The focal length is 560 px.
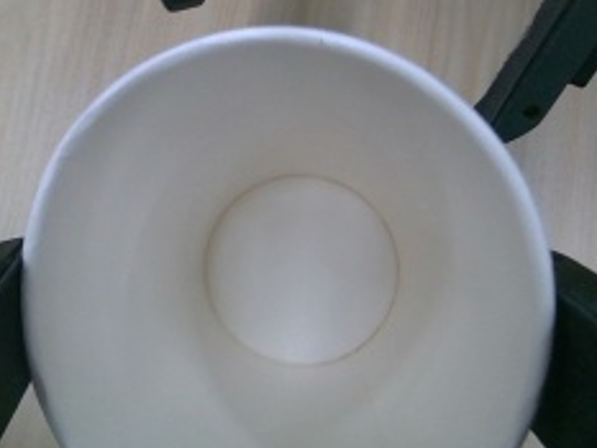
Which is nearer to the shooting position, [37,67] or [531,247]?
[531,247]

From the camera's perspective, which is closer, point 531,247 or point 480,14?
point 531,247

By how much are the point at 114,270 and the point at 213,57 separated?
1.53 inches

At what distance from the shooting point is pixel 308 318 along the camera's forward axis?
4.41 inches

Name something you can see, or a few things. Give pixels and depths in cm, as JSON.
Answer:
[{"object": "cup", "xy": [288, 282], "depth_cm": 11.2}]

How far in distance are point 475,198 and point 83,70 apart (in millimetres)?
152

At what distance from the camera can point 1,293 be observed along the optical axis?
2.89 inches

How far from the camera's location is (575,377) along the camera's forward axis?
0.078 meters

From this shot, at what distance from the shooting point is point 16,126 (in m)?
0.177

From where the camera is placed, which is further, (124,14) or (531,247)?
(124,14)

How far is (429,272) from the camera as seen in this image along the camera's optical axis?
0.326 feet

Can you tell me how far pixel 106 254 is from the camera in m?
0.089

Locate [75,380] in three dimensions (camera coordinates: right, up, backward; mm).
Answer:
(-35, -25, -82)

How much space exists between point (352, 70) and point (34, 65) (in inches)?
5.85

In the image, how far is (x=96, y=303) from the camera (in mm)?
88

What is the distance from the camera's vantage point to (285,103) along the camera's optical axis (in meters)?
0.088

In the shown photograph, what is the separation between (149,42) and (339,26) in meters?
0.068

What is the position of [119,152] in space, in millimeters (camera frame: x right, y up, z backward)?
(-27, 11, -82)
